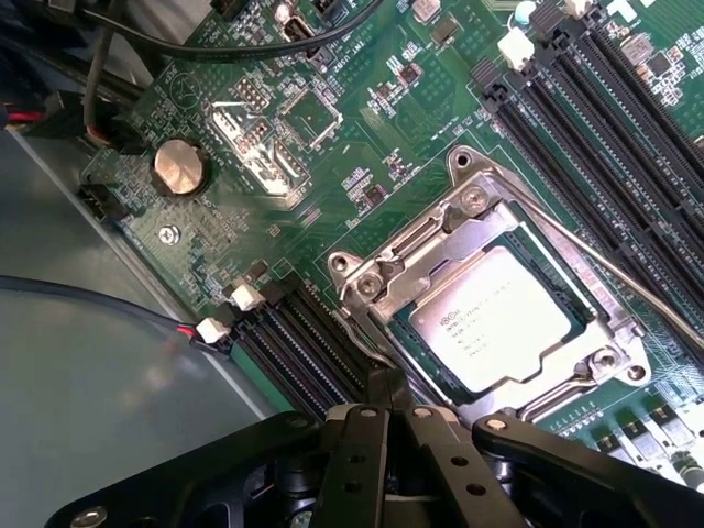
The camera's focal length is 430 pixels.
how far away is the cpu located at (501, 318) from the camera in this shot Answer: Approximately 0.144 meters.
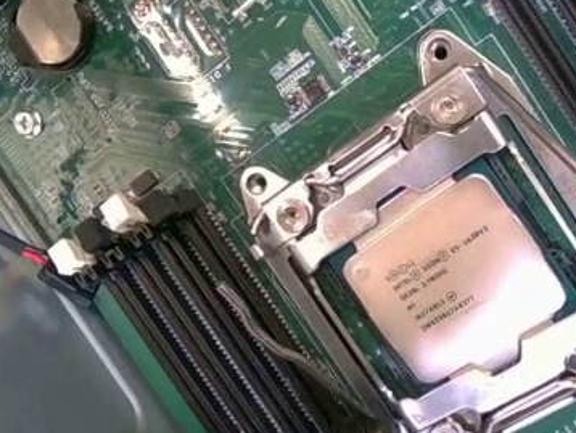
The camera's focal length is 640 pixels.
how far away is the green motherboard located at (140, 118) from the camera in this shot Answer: Approximately 0.170 meters.
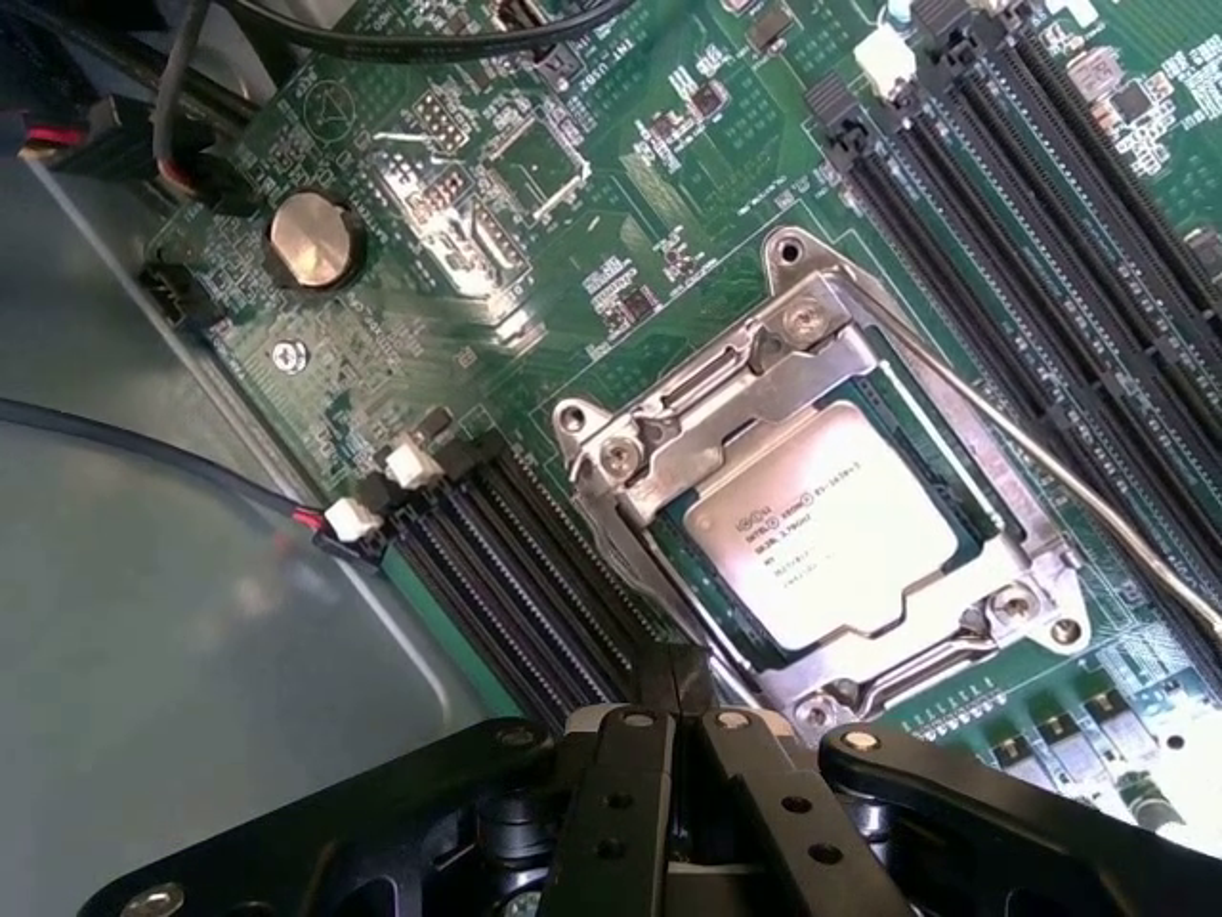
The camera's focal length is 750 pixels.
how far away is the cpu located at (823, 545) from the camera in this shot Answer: Approximately 0.148 meters.
